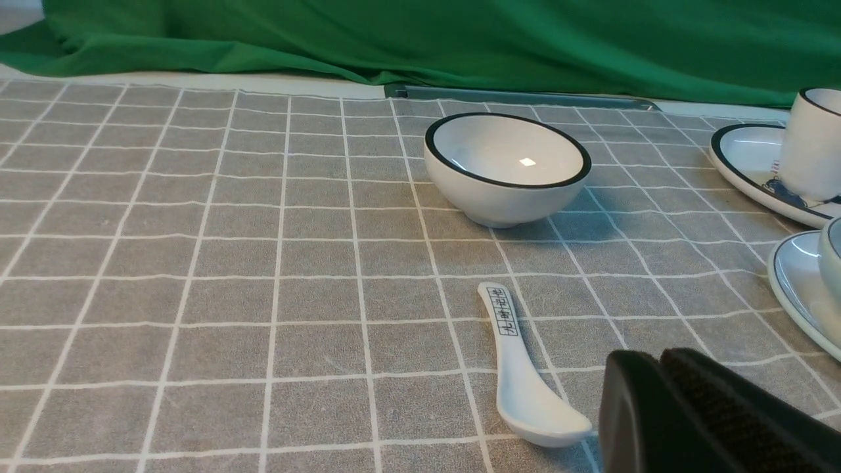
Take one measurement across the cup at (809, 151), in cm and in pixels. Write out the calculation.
Actual size ~ 9.2 cm
Endpoints: (809, 89), (809, 200)
Size in pixels = 200 - 89 = 111 px
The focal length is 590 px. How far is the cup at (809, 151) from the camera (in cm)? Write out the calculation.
Distance = focal length * actual size / size in pixels = 590 * 9.2 / 111 = 48.9 cm
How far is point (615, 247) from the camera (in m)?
0.418
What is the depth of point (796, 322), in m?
0.346
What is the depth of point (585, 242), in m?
0.420
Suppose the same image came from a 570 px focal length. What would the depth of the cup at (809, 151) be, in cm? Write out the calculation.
Distance = focal length * actual size / size in pixels = 570 * 9.2 / 111 = 47.2 cm
